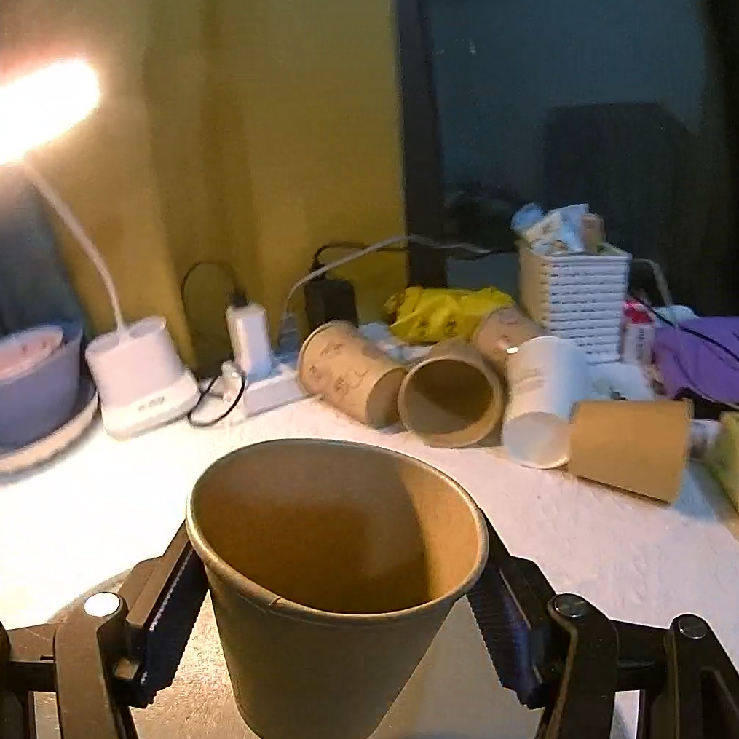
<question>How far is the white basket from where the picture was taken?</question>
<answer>14.9 inches</answer>
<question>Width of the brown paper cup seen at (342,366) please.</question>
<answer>2.3 inches</answer>
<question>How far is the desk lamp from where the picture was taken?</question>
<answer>16.4 inches</answer>
